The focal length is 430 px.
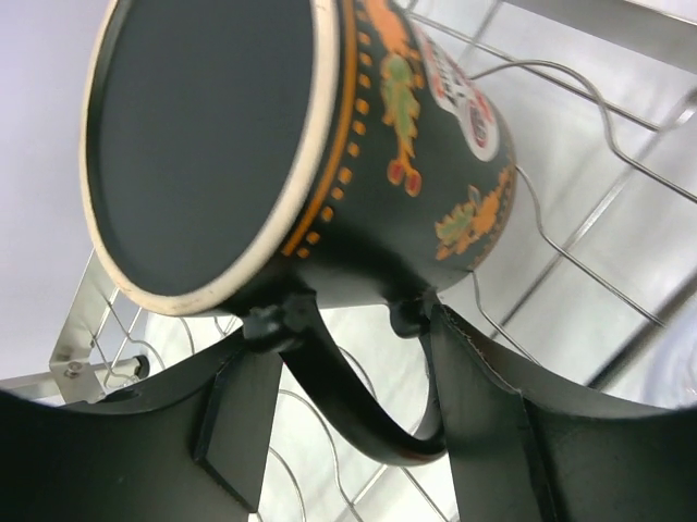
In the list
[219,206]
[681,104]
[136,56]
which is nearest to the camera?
[219,206]

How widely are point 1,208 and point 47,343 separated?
0.134 meters

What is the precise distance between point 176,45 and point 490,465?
122 millimetres

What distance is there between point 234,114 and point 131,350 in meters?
0.341

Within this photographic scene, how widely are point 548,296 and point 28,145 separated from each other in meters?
0.396

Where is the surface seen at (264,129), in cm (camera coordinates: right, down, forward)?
(-1.9, -2.7, 8.8)

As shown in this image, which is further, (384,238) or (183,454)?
(384,238)

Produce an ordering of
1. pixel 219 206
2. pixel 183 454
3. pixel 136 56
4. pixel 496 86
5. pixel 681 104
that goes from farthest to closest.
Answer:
pixel 496 86
pixel 681 104
pixel 136 56
pixel 219 206
pixel 183 454

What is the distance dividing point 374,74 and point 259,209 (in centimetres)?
3.6

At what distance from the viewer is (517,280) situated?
20.9 centimetres

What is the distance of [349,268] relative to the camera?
10.4 centimetres

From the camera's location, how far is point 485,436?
0.281ft

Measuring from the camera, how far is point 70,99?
0.349 meters

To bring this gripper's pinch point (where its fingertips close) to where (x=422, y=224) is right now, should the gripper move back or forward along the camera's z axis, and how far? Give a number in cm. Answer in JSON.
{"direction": "back", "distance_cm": 3.8}

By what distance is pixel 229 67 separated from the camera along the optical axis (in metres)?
0.096

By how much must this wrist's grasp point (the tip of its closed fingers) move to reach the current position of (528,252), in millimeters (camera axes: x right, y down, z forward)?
(84, -23, 57)

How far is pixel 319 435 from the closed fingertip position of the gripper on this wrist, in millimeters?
111

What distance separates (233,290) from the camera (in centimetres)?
9.1

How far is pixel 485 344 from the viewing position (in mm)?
105

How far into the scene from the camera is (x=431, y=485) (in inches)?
8.38

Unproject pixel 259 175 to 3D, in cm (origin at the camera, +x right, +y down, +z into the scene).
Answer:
(-1.9, -1.8, 8.8)

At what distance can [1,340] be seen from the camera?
369mm

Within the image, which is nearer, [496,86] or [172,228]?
[172,228]

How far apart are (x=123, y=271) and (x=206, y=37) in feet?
0.209

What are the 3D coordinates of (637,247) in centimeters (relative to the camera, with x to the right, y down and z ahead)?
(12.2, -0.6, 18.1)

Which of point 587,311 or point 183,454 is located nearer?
point 183,454

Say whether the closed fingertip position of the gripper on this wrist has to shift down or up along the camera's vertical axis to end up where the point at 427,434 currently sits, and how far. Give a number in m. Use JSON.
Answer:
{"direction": "down", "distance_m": 0.034}
